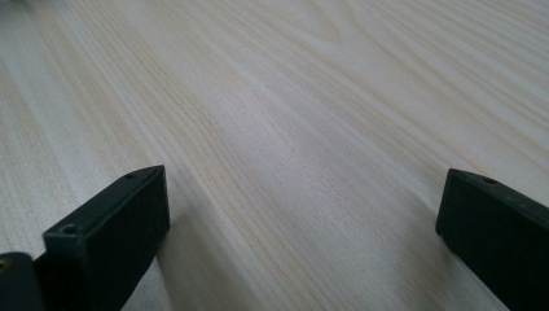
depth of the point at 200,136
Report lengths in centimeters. Roughly 11.4 cm from the viewpoint.
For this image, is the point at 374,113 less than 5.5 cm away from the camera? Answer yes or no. no
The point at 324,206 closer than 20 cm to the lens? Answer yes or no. yes
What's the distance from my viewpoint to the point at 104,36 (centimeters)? That's 14.2 cm.
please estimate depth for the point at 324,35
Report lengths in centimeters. That's 14.0 cm.
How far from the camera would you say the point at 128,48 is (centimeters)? The camera is 13.8 cm from the point at 128,48.
